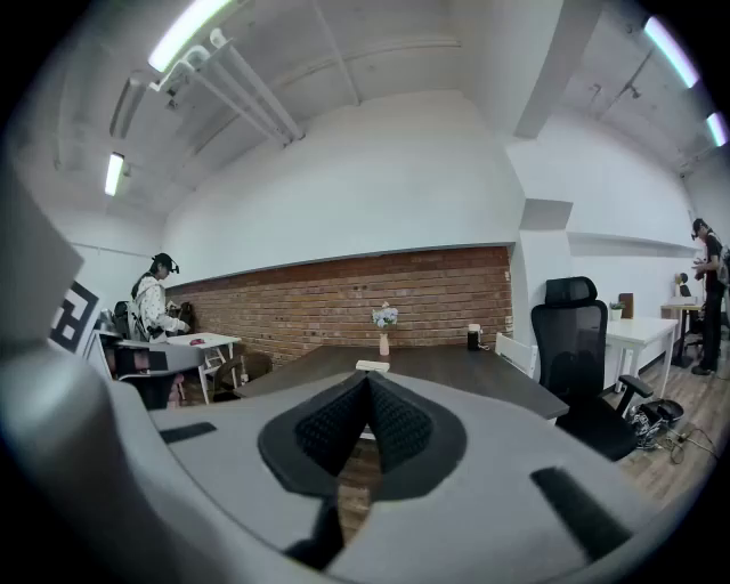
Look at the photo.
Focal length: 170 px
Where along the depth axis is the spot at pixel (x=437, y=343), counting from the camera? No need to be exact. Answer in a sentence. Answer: Along the camera's viewing axis, the spot at pixel (x=437, y=343) is 1.1 meters out.
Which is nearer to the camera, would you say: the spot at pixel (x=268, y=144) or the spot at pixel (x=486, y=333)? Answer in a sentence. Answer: Of the spot at pixel (x=486, y=333) and the spot at pixel (x=268, y=144), the one nearer the lens is the spot at pixel (x=486, y=333).
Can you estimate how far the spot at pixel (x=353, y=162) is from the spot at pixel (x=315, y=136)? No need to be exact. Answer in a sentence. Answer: A straight line from the spot at pixel (x=315, y=136) to the spot at pixel (x=353, y=162) would be 0.6 meters long.
